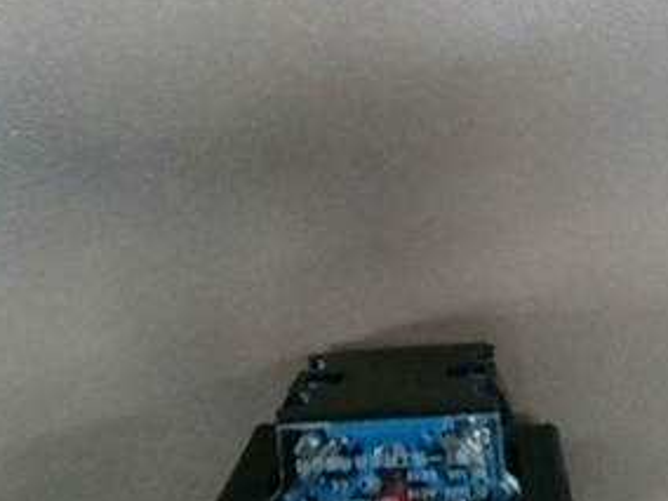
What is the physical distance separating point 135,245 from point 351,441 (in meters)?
0.051

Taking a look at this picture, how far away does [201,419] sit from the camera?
0.543 ft

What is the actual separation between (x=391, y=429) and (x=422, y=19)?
6.2cm

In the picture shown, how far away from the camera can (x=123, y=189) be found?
6.13 inches

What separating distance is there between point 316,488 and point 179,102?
0.208ft

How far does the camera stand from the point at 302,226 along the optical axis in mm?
153

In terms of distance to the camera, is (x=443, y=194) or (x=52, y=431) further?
(x=52, y=431)

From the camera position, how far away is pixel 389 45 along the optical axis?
0.142m

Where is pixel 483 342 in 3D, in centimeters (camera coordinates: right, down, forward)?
(2.5, 1.5, 15.4)

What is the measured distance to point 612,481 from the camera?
0.518 feet

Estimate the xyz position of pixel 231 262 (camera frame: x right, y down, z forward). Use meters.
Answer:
(-0.017, 0.002, 0.157)

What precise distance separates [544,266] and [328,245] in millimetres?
36

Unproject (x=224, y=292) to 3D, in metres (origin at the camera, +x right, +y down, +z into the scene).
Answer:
(-0.018, 0.007, 0.158)

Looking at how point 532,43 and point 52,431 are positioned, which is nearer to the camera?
point 532,43

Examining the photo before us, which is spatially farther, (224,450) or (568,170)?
(224,450)

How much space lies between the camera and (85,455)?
17.1cm

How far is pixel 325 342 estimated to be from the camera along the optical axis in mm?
158

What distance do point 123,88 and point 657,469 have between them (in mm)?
110

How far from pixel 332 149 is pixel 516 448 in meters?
0.057

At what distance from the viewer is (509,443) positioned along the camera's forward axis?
0.139 metres

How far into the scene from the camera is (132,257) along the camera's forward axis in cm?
15.9
